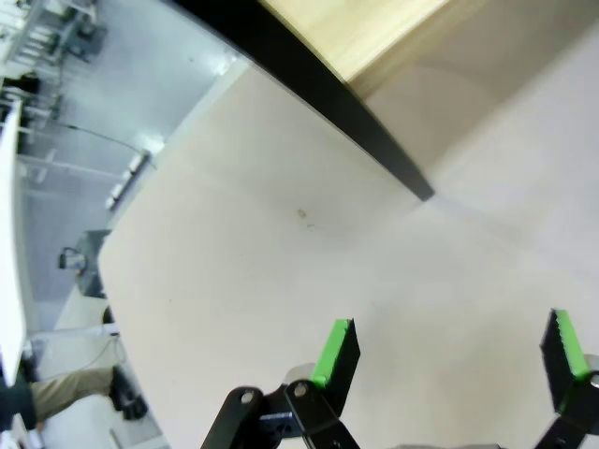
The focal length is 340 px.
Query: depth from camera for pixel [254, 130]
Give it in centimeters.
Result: The depth is 24.9 cm.
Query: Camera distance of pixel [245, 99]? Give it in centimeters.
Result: It's about 25.5 cm away.
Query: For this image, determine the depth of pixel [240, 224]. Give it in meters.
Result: Roughly 0.243 m.
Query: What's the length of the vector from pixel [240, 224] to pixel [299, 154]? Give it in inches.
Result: ~2.6 in
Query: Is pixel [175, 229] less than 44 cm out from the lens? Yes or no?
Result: Yes.
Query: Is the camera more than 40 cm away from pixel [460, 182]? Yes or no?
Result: No.
